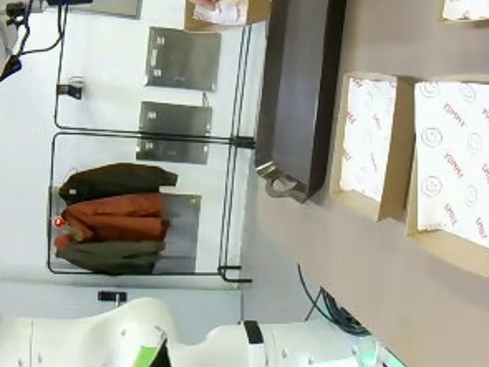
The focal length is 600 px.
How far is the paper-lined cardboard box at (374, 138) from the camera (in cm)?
63.8
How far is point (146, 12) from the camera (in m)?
3.961
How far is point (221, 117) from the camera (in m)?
4.257
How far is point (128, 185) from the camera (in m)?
3.932
